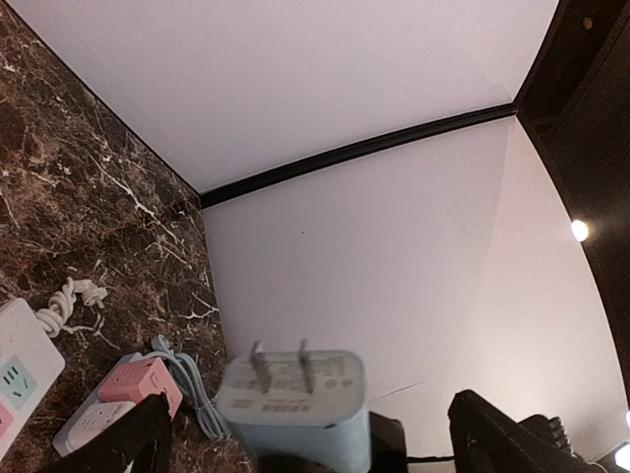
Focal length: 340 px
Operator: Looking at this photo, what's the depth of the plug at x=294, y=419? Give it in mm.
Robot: 78 mm.
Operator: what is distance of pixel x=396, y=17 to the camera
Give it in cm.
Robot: 50 cm.
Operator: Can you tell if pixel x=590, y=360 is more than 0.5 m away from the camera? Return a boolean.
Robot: True
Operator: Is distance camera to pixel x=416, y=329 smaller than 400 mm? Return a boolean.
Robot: False
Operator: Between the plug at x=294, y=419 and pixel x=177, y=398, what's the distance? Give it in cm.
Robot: 31 cm.
